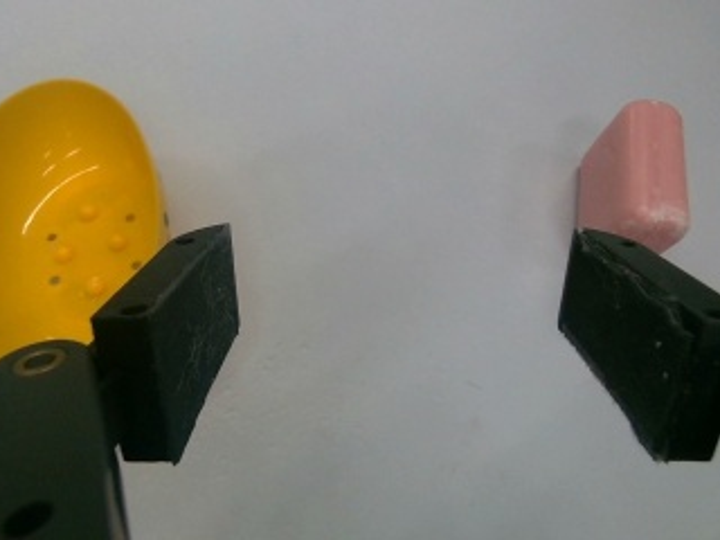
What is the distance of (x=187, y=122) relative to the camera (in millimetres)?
267

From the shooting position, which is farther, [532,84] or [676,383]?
[532,84]

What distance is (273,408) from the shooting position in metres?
0.207

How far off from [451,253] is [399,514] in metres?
0.123

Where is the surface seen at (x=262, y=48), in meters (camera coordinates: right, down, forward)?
(-0.059, -0.135, 0.298)

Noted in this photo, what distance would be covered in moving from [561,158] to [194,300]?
0.252 m

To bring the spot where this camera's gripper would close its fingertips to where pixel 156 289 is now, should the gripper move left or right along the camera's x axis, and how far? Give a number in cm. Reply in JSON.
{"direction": "left", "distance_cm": 4.0}

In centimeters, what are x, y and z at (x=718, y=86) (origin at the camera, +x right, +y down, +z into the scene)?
(24.0, -12.3, 31.9)

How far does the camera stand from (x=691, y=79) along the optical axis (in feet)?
1.048

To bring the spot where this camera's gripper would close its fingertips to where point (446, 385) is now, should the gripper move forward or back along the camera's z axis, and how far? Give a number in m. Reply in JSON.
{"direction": "forward", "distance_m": 0.110}

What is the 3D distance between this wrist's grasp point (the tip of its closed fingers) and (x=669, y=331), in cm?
5.5

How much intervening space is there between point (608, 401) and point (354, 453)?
11.9 cm

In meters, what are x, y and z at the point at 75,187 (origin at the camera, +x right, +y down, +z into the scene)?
(-0.124, -0.036, 0.214)

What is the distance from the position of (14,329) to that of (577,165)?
0.283 meters

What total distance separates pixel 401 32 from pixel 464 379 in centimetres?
22.5

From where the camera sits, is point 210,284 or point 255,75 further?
point 255,75

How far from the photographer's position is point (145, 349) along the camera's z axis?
0.074 m

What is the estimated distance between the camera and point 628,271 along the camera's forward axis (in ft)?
0.284

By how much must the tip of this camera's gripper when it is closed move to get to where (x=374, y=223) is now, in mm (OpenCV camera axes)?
(1, -19, 143)

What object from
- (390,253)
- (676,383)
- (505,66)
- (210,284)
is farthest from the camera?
(505,66)

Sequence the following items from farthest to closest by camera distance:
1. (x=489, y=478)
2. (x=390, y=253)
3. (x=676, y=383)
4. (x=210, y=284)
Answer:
(x=390, y=253) > (x=489, y=478) > (x=210, y=284) > (x=676, y=383)

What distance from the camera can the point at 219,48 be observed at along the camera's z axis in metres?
0.294

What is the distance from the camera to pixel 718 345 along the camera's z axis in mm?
71

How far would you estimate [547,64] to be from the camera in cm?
31.4

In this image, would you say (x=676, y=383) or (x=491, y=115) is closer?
(x=676, y=383)

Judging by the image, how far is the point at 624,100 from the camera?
30.6cm

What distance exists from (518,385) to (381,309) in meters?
0.071
